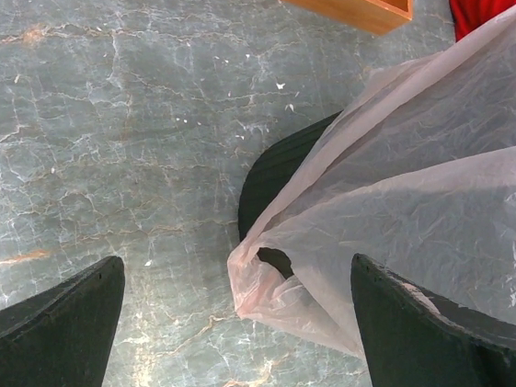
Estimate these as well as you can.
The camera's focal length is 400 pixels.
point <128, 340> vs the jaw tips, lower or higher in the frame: Lower.
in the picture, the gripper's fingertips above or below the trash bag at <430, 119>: Below.
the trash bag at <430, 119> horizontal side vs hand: Right.
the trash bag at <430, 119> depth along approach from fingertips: 79 millimeters.
